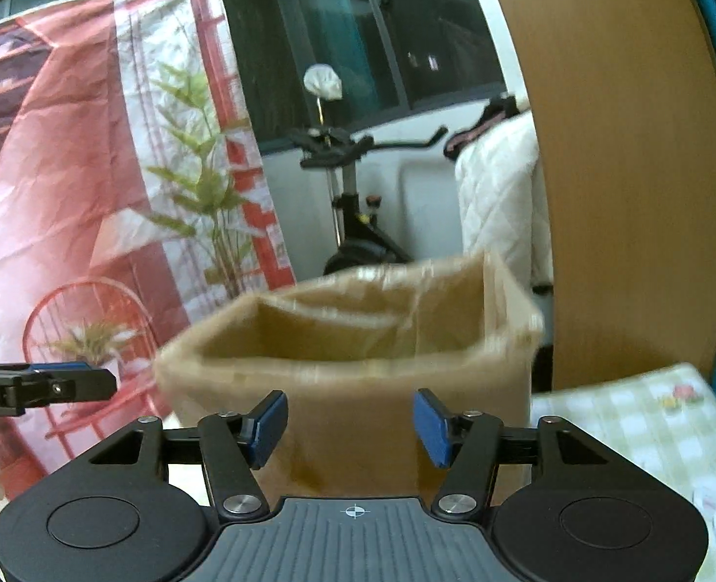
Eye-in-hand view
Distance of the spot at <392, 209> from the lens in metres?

1.60 m

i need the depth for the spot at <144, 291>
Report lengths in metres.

0.93 m

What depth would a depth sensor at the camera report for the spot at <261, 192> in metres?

1.20 m

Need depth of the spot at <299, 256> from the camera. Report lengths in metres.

1.60 m

